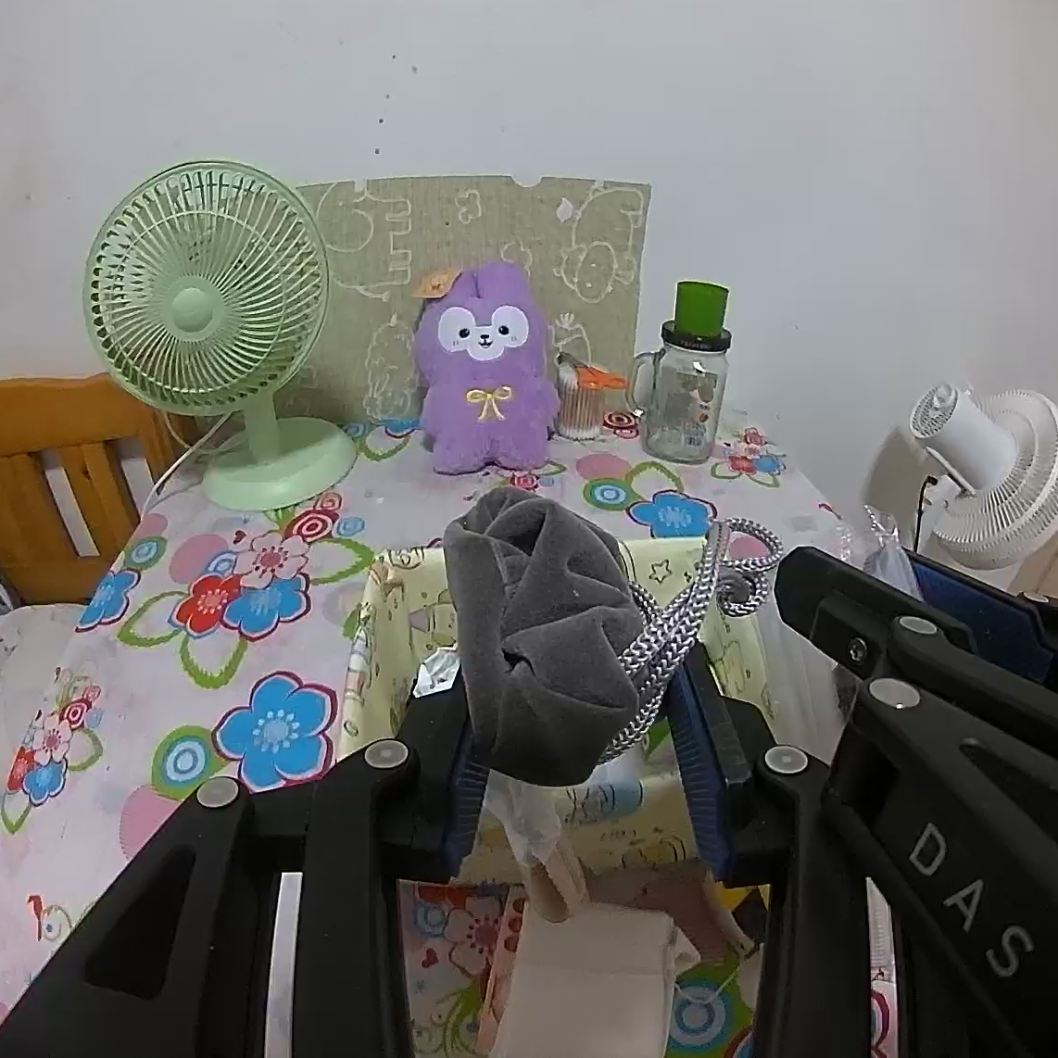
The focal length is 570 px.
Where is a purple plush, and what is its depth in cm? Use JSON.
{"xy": [479, 340], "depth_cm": 53.9}
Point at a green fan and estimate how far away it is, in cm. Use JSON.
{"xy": [206, 273], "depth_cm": 32.9}
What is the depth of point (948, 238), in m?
0.661
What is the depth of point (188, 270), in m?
0.322
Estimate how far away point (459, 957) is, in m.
0.199
